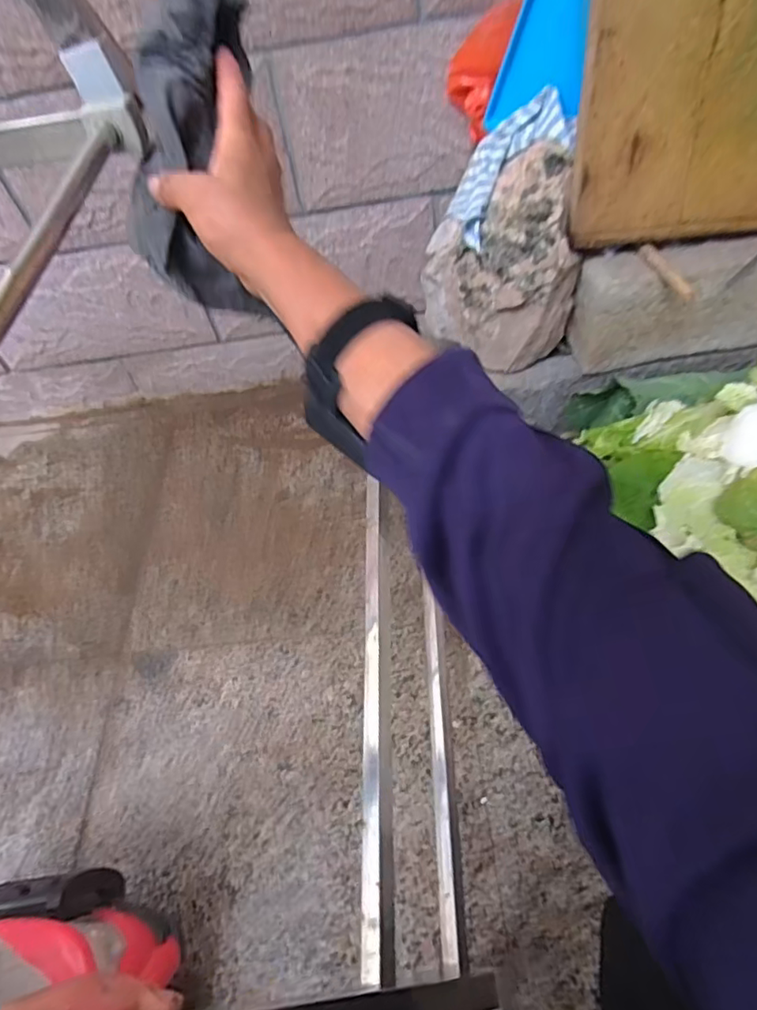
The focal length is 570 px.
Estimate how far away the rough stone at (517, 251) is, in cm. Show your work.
Endpoints: (518, 154), (518, 372)
Physical size ~ 28.8 cm
Size in pixels = 372 - 154 = 218 px
Distance from the camera = focal length * physical size / size in pixels = 570 * 28.8 / 218 = 75.3 cm
